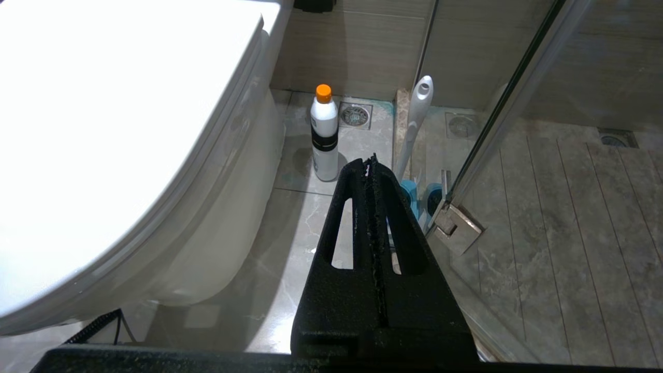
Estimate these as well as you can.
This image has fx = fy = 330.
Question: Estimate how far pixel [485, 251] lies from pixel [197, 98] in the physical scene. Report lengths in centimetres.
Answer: 45.2

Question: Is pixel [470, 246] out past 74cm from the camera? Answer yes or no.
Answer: No

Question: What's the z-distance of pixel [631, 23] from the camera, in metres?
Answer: 0.238

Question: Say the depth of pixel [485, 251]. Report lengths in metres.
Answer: 0.477

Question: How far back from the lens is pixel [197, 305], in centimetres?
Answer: 73.4

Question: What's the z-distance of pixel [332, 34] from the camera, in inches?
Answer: 35.2

